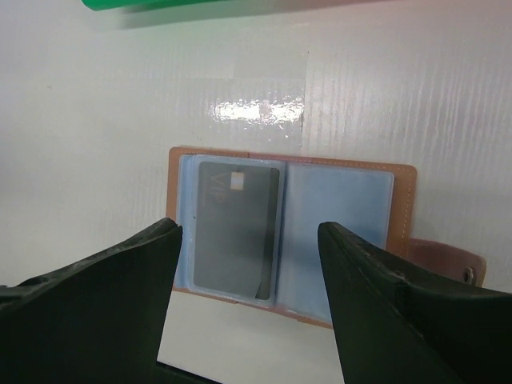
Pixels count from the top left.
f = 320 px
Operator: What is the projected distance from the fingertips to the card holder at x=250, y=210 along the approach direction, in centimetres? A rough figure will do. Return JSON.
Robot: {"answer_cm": 4}
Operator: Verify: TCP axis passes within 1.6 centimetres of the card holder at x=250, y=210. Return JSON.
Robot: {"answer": false}
